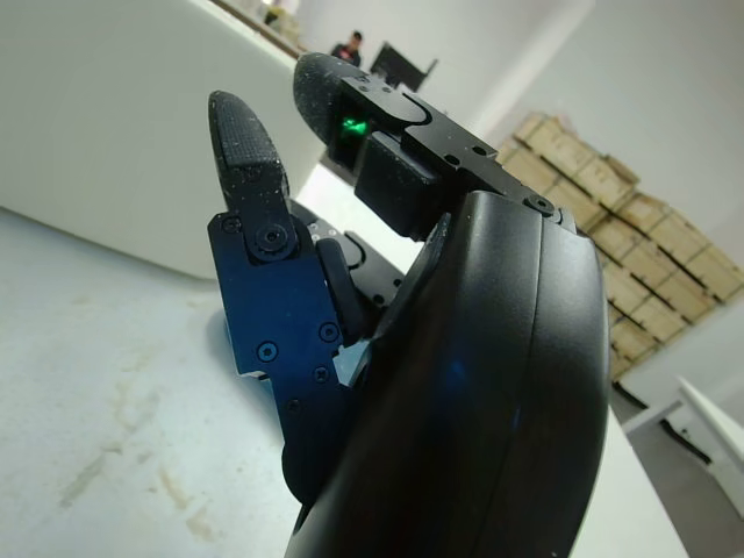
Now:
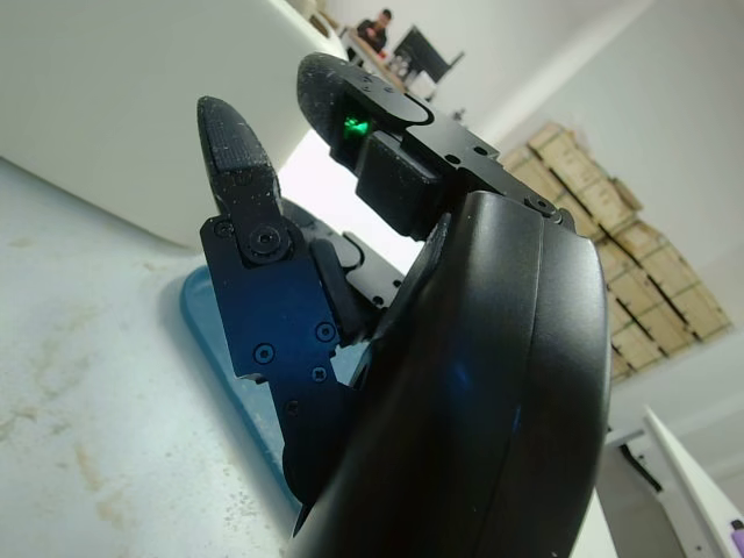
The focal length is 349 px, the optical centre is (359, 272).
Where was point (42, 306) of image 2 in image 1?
[109, 352]
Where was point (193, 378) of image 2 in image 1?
[248, 399]
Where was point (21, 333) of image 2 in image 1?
[96, 378]
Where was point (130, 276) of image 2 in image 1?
[178, 315]
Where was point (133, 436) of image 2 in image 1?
[206, 457]
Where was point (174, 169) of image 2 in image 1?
[204, 214]
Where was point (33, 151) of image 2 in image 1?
[78, 217]
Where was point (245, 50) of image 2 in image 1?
[256, 102]
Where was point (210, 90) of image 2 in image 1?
hidden
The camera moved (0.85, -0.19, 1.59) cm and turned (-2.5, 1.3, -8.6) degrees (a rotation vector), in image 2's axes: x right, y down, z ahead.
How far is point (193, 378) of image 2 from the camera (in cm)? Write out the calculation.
Match in image 1: (248, 399)
Lens distortion: small
Without the rotation = (248, 399) rotated by (2.5, -1.3, 8.6) degrees = (224, 365)
Parallax in x = 224 - 193 = 31 px
Pixels from centre = 224 - 359 = -135 px
Depth = (focal length × move right - pixels from centre × move ahead) / parallax = (349 × 0.85 - (-135) × 1.59) / 31 = (296.65 - (-214.65)) / 31 = 511.3 / 31 = 16.5 cm
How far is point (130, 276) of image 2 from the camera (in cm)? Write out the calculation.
Match in image 1: (178, 315)
Lens distortion: small
Without the rotation = (178, 315) rotated by (2.5, -1.3, 8.6) degrees = (165, 272)
Parallax in x = 165 - 130 = 35 px
Pixels from centre = 165 - 359 = -194 px
Depth = (focal length × move right - pixels from centre × move ahead) / parallax = (349 × 0.85 - (-194) × 1.59) / 35 = (296.65 - (-308.46)) / 35 = 605.11 / 35 = 17.3 cm
